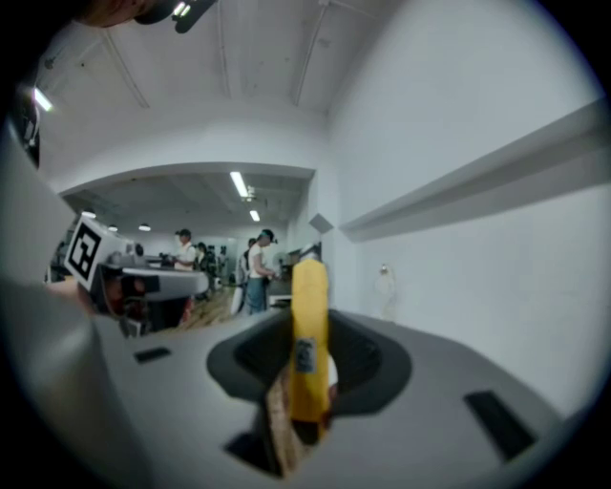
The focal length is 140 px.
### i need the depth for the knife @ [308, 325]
4.1 inches

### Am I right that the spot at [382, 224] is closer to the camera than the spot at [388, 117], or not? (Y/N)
N

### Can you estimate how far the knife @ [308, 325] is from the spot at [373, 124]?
43.5 inches

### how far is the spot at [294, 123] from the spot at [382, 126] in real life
48.9 inches

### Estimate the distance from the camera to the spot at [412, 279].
26.3 inches

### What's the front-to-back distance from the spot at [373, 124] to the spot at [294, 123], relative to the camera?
28.0 inches

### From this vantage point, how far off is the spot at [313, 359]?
3.8 inches

